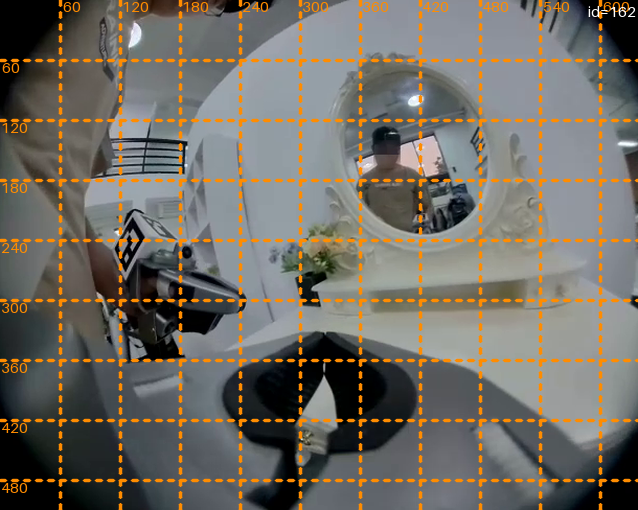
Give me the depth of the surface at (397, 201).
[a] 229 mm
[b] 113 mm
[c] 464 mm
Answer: [c] 464 mm
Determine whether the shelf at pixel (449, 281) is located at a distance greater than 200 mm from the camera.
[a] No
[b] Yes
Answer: [b] Yes
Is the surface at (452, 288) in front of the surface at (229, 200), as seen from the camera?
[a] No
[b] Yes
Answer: [b] Yes
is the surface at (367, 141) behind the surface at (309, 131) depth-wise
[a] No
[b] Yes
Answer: [a] No
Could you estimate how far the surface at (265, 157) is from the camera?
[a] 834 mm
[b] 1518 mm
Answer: [a] 834 mm
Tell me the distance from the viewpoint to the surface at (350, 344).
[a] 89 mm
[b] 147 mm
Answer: [a] 89 mm
